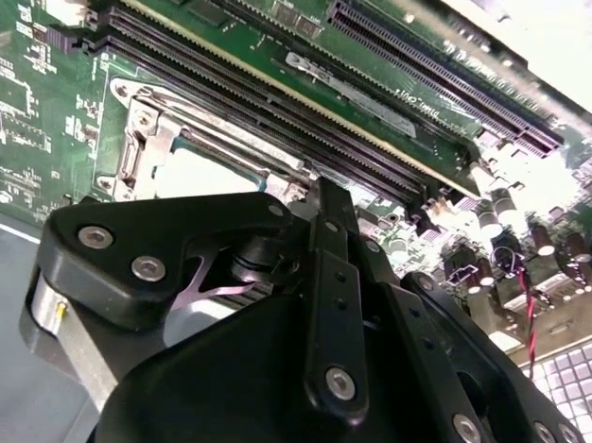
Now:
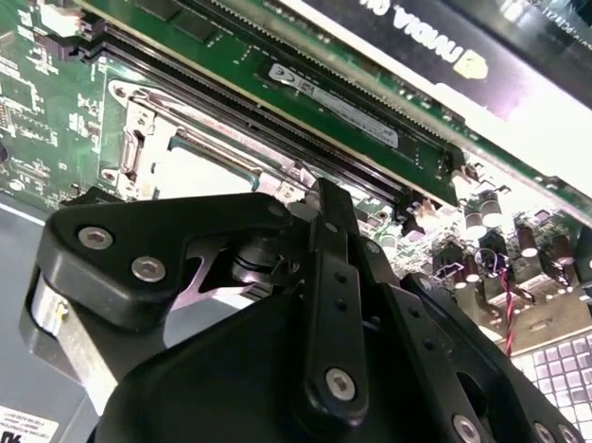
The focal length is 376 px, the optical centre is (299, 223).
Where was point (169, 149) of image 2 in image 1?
[172, 151]
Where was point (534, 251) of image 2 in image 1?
[551, 249]
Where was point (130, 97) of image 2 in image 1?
[133, 96]
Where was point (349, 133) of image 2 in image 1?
[368, 121]
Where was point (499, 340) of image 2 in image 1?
[518, 346]
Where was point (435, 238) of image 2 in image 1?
[446, 242]
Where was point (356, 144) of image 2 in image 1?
[375, 131]
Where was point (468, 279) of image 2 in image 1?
[482, 282]
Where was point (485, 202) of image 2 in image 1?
[499, 200]
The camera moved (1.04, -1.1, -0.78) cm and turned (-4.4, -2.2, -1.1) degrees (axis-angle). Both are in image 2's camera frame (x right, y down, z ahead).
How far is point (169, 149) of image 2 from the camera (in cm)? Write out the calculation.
Match in image 1: (172, 151)
Lens distortion: small
Corrected for the turn = (172, 151) rotated by (4.4, 2.2, 1.1) degrees = (187, 119)
Disparity in y = 119 - 149 = -30 px
Pixels from centre = 119 - 223 = -104 px
Depth = (focal length * move down - pixels from centre * move ahead) / disparity = (376 * (-1.1) - (-104) * (-0.78)) / (-30) = (-413.6 - 81.12) / (-30) = -494.72 / (-30) = 16.5 cm
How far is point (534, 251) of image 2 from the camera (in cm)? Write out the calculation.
Match in image 1: (551, 249)
Lens distortion: small
Corrected for the turn = (551, 249) rotated by (4.4, 2.2, 1.1) degrees = (571, 225)
Disparity in x = 571 - 534 = 37 px
Pixels from centre = 571 - 299 = 272 px
Depth = (focal length * move right - pixels from centre * move ahead) / disparity = (376 * 1.04 - 272 * (-0.78)) / 37 = (391.04 - (-212.16)) / 37 = 603.2 / 37 = 16.3 cm
